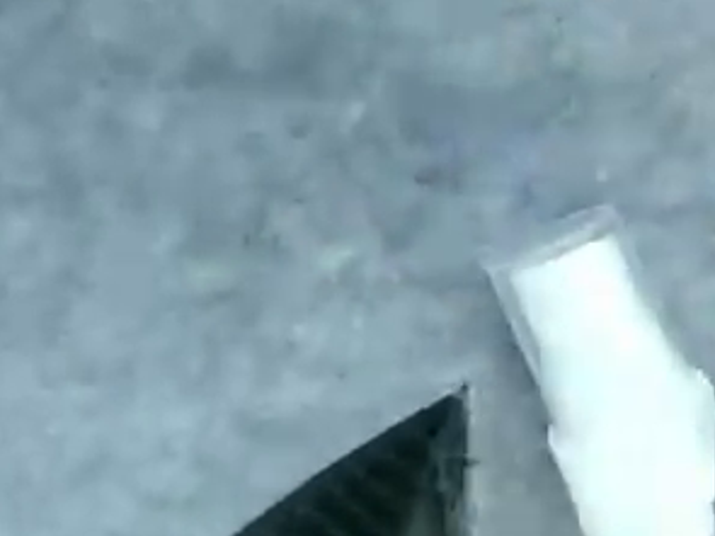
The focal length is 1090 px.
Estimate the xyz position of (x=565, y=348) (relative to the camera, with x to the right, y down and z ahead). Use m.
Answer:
(0.025, 0.010, 0.130)

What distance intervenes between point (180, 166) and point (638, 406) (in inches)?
2.64

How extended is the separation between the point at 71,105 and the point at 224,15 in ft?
0.08

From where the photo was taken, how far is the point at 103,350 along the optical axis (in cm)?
15.7

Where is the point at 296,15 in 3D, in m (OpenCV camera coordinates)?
(-0.008, -0.032, 0.141)

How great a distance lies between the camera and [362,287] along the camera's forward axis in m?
0.15

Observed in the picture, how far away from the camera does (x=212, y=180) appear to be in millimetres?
148

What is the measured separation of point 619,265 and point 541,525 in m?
0.04

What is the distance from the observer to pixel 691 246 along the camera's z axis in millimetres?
139

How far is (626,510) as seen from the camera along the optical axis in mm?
131

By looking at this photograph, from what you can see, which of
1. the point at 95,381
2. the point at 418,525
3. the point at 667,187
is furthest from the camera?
the point at 95,381

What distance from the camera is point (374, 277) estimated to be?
0.15 m

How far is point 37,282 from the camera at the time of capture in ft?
0.51

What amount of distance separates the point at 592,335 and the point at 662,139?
28 mm

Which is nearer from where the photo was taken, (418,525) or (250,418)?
(418,525)

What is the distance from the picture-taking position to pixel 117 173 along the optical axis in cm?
15.0

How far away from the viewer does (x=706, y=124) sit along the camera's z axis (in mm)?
135

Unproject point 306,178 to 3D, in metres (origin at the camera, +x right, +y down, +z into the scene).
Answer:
(-0.007, -0.012, 0.146)

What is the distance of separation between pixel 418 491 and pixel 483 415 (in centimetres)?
3.6

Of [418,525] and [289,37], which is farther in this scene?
[289,37]

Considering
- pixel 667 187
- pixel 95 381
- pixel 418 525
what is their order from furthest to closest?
1. pixel 95 381
2. pixel 667 187
3. pixel 418 525

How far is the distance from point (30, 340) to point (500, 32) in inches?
3.04
